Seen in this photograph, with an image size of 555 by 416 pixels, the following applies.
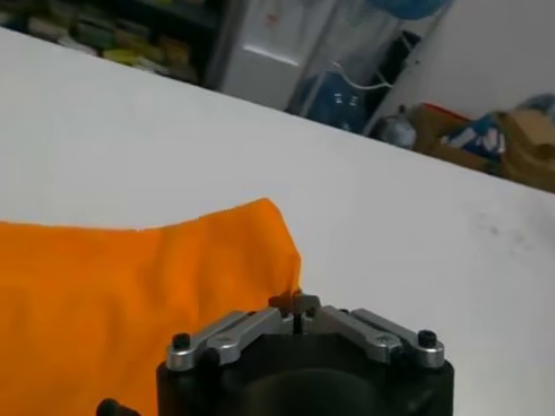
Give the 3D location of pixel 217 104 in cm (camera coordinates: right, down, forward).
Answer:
(-8.3, -14.3, 51.4)

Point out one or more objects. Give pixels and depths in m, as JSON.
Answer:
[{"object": "orange T-shirt", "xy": [79, 294], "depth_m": 0.276}]

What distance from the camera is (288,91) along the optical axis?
1.610 meters

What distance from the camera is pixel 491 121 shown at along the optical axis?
1.988m

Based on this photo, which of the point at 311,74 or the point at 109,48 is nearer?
the point at 109,48

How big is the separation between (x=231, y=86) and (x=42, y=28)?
80.0 cm

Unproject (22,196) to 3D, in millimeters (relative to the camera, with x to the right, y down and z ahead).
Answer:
(-219, -10, 313)

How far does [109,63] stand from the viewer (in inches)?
18.85

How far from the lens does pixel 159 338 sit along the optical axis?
0.277m

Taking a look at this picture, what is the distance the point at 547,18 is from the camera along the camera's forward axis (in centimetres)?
181.5

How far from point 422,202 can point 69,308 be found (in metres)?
0.467

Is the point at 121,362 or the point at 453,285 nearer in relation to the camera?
the point at 121,362

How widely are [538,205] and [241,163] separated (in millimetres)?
593

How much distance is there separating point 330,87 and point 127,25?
0.954 meters

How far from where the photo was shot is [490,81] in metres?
2.047

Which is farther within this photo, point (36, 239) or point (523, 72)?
point (523, 72)

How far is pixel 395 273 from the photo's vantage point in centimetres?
42.8

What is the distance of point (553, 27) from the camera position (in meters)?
1.847
